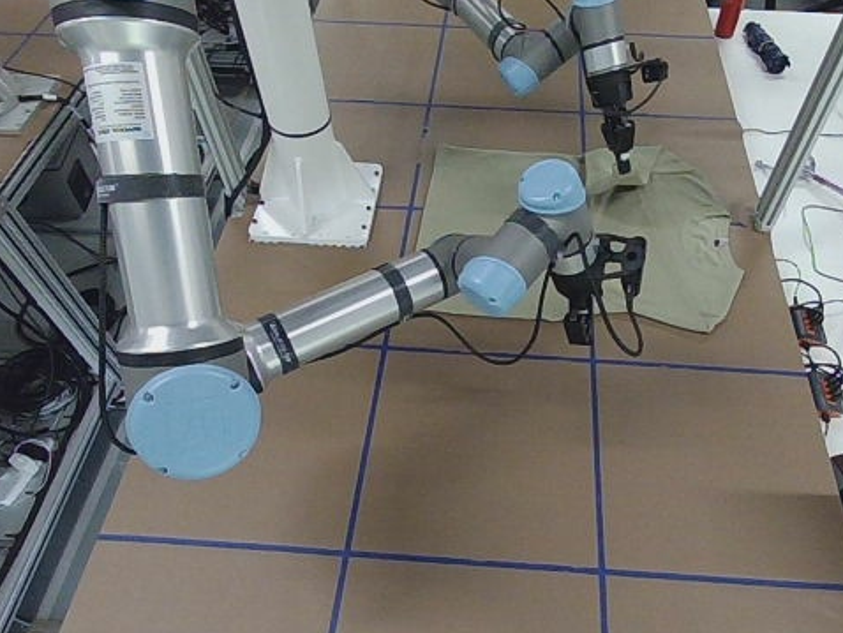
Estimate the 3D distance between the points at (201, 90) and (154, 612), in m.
0.935
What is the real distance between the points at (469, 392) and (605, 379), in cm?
25.6
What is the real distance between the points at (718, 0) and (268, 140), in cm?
153.1
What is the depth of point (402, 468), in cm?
110.6
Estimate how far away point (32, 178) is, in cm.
163.1
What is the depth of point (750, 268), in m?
1.375
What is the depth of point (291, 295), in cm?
133.4
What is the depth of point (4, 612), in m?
1.675
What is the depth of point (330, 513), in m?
1.062
